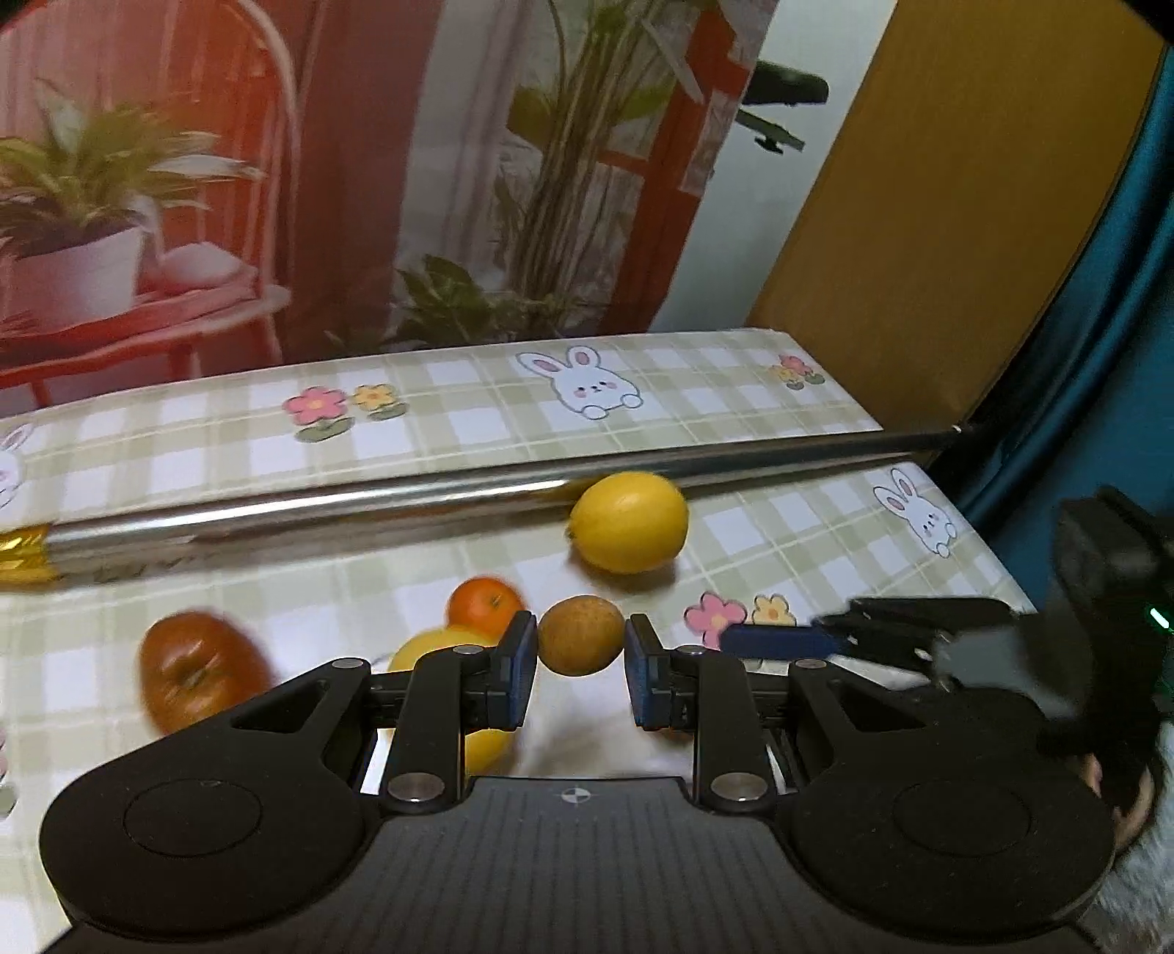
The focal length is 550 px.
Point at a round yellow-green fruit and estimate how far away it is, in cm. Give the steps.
Location: (629, 525)
Endpoints: (569, 523), (687, 523)
Size in pixels = 687 − 569 = 118 px
Real size ≈ 6.2 cm
Depth = focal length × real size ÷ size in pixels = 550 × 6.2 ÷ 118 = 28.9 cm
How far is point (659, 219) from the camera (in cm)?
62.6
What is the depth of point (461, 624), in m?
0.230
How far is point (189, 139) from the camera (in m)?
0.295
